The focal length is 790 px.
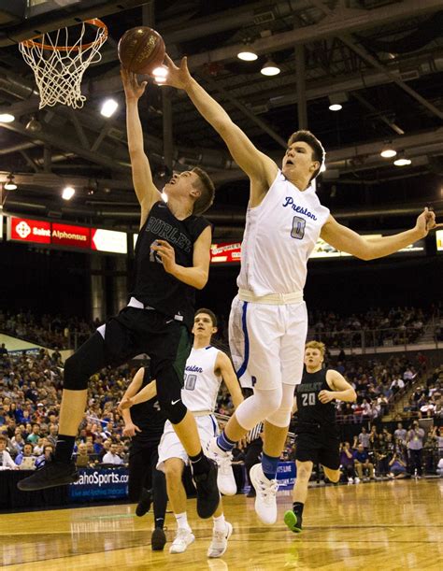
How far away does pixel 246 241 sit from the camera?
18.1 feet

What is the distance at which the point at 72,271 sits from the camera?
115 ft

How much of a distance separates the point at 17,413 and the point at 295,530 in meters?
12.9

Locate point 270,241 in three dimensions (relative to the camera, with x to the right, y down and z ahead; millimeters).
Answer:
(335, -300, 5387)

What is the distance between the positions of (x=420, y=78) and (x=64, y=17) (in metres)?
17.9

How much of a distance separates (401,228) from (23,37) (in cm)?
2860

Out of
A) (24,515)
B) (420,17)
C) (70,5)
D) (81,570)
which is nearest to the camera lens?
(81,570)

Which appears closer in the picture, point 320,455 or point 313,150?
point 313,150

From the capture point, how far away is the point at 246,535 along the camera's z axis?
7668 millimetres

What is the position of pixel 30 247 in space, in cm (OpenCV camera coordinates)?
(-806, -162, 3328)

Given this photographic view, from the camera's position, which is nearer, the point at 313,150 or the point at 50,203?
the point at 313,150

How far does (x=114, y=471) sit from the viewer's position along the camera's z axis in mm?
16922

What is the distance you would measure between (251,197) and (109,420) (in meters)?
15.6

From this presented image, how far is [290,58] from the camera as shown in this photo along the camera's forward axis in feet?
66.2

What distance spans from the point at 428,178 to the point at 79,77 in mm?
26407

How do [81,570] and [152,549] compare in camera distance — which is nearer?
[81,570]

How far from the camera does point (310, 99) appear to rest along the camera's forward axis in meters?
22.4

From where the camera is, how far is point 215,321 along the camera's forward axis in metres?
7.49

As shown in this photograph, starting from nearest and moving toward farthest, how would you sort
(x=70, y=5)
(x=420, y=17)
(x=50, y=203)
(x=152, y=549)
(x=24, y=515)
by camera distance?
(x=152, y=549)
(x=70, y=5)
(x=24, y=515)
(x=420, y=17)
(x=50, y=203)

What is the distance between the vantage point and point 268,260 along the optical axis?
17.8ft

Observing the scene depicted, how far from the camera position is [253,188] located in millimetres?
5512

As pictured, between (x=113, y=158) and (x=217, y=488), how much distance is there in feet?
56.3

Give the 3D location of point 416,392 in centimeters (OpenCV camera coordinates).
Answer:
(680, 375, 2756)
